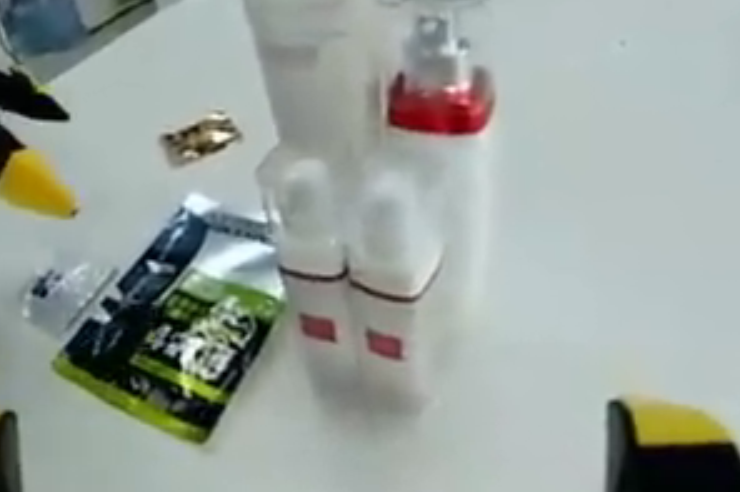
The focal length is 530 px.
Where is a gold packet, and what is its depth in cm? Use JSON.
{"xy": [206, 136], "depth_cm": 45.1}
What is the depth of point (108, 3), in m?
3.528
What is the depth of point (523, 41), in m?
0.518
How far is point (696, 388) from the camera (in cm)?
18.6
